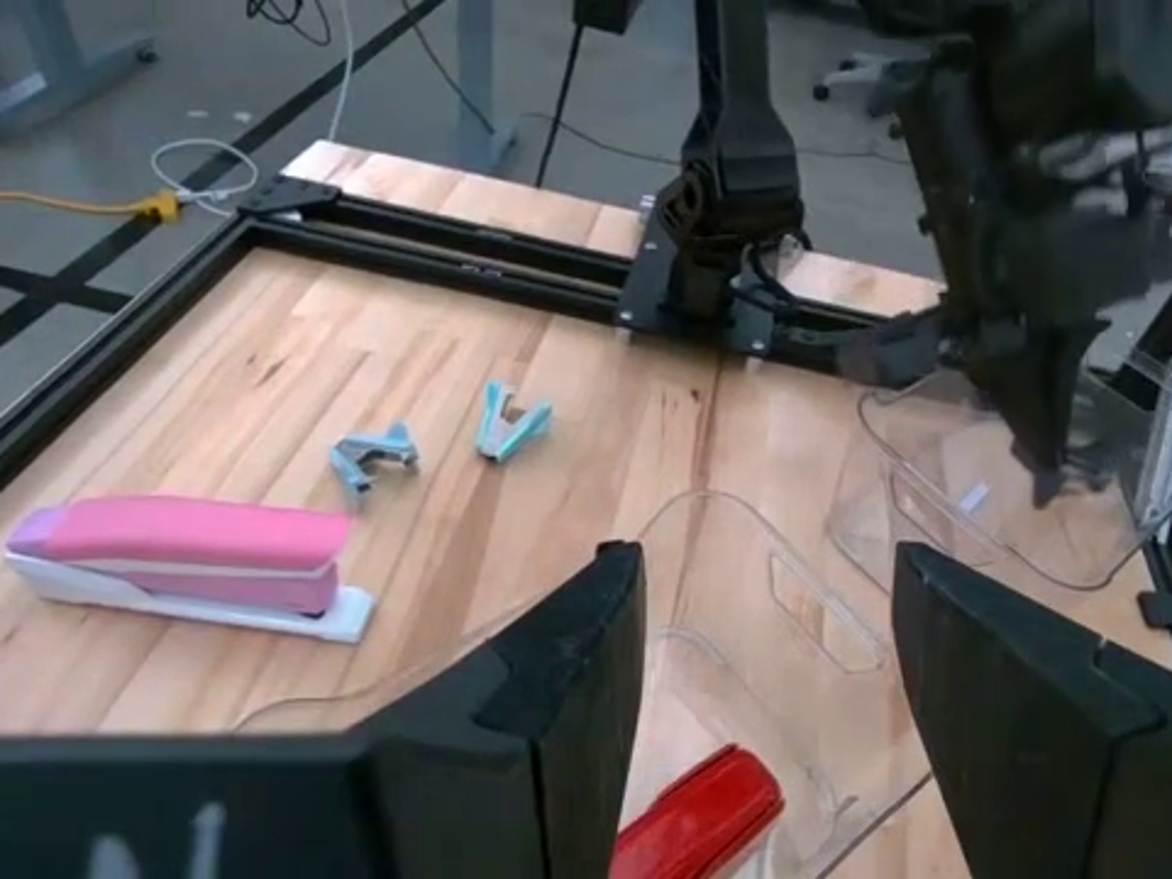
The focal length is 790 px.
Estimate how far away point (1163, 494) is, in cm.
58.2
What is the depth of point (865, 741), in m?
0.437
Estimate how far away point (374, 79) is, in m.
2.684
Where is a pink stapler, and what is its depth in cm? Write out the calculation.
Location: (177, 557)
Edges: (14, 531), (338, 578)
Size in the image = sqrt((338 - 14)^2 + (578 - 531)^2) = 327 px
Actual size ≈ 15.8 cm
Distance = focal length * actual size / size in the image = 790 * 15.8 / 327 = 38.2 cm
